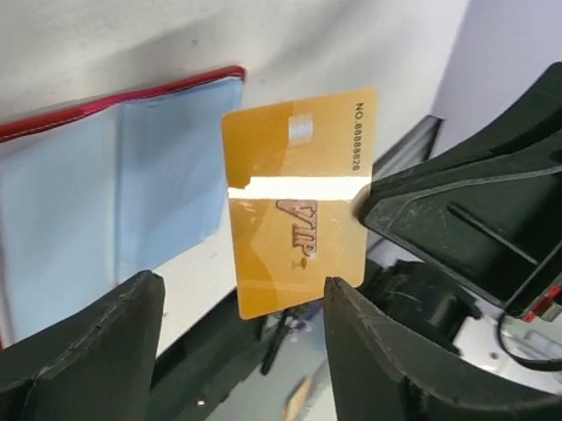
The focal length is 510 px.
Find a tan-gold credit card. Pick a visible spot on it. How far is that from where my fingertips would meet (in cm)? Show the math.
Where the fingertips would meet: at (240, 284), depth ≈ 14.9 cm
Tan-gold credit card: at (296, 143), depth ≈ 16.6 cm
Forward = object depth - fingertip depth = 16.6 - 14.9 = 1.7 cm
Right of the fingertips ≈ 1.8 cm
Down from the fingertips ≈ -4.4 cm
Distance = sqrt(forward^2 + right^2 + down^2) = sqrt(1.7^2 + 1.8^2 + (-4.4)^2) = 5.0 cm
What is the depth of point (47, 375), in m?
0.076
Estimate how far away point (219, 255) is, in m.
0.349
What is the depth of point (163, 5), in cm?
20.1
